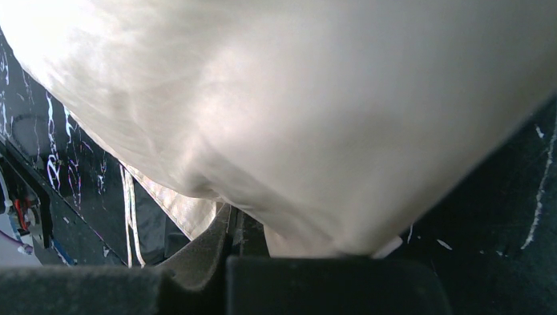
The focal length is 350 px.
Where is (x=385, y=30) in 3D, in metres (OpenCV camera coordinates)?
(0.025, -0.030, 0.085)

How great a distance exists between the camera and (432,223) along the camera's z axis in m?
0.106

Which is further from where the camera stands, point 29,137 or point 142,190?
point 29,137

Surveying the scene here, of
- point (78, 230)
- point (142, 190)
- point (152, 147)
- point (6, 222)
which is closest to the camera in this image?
point (152, 147)

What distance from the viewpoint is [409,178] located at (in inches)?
3.90

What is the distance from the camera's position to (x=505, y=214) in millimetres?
95

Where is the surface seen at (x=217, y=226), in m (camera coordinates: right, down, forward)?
(-0.020, 0.022, 0.111)

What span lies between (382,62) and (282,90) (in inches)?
1.08

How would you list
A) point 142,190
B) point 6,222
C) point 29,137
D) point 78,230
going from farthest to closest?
point 6,222
point 29,137
point 78,230
point 142,190

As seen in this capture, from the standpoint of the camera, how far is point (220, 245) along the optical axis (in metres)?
0.092

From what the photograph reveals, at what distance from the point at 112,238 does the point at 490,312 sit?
0.238 metres

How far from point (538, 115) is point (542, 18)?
0.022 metres

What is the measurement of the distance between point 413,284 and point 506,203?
0.077m

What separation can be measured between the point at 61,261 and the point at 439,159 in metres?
0.386

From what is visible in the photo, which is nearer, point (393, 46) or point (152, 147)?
point (393, 46)

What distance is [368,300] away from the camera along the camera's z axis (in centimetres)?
3.2

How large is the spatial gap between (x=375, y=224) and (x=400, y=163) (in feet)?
0.070

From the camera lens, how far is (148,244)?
21.6cm

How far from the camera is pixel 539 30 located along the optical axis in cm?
8.0

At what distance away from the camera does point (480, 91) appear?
8.6 cm

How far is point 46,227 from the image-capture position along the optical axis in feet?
1.117

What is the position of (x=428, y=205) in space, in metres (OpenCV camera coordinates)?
(0.044, 0.014, 0.105)

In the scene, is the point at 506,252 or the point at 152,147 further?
the point at 152,147
